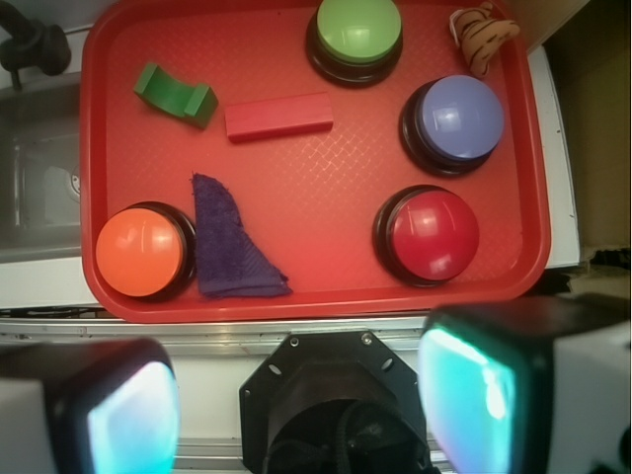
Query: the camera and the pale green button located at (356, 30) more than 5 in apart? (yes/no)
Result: Yes
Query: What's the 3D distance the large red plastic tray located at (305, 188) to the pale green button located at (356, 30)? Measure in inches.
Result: 5 in
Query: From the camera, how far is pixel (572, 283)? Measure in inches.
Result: 11 in
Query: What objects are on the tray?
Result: Green, blue, red and orange domed buttons, a green curved block, a red bar-shaped block, a purple cloth and an orange toy with dark stripes.
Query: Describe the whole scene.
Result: A red tray sits on a white surface beside a grey sink, seen from above. It holds four colored domed buttons, two blocks, a purple cloth and a striped toy near one corner. Parts of the gripper show along the bottom edge.
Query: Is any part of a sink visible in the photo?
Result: Yes, on the left.
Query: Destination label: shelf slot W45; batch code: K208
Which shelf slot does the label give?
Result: W45
